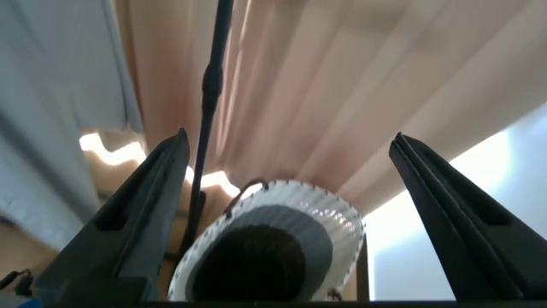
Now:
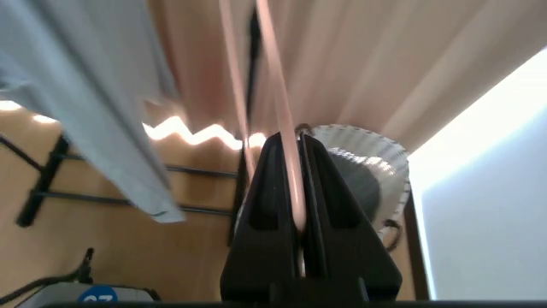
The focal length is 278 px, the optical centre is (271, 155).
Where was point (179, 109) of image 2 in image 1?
[140, 136]
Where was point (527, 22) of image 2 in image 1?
[481, 117]
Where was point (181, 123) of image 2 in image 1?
[140, 150]
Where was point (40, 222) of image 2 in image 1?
out of view
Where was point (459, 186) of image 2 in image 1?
[411, 259]
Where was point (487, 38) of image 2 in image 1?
[447, 123]
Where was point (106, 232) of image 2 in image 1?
[26, 262]
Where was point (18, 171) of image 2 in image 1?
out of view
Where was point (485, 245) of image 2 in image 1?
out of view
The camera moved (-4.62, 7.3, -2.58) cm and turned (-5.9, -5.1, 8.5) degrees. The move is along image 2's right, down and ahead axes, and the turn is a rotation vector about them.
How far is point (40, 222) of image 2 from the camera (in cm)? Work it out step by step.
In image 1: out of view, so can't triangulate
Estimated depth ≈ 96.0 cm
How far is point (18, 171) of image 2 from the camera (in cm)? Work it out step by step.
In image 1: out of view, so can't triangulate
Estimated depth ≈ 100.9 cm
